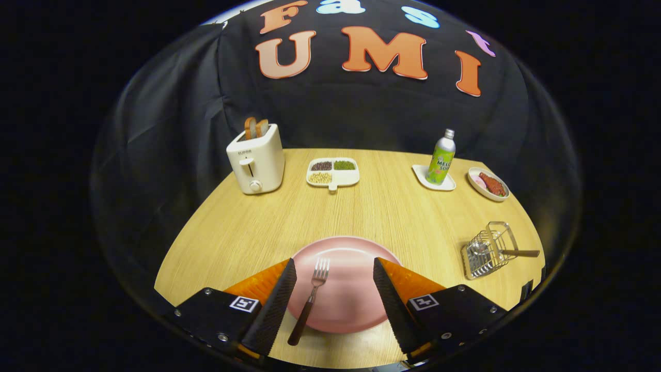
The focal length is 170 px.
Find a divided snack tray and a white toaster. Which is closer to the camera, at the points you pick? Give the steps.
Divided snack tray: at (345, 177), depth ≈ 49.3 cm
White toaster: at (255, 154), depth ≈ 36.6 cm
Comparison: 36.6 < 49.3
Closer: white toaster
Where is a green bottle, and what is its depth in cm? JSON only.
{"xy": [444, 150], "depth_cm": 38.9}
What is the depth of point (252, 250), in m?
0.301
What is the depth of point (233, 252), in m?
0.293
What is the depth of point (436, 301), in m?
0.058
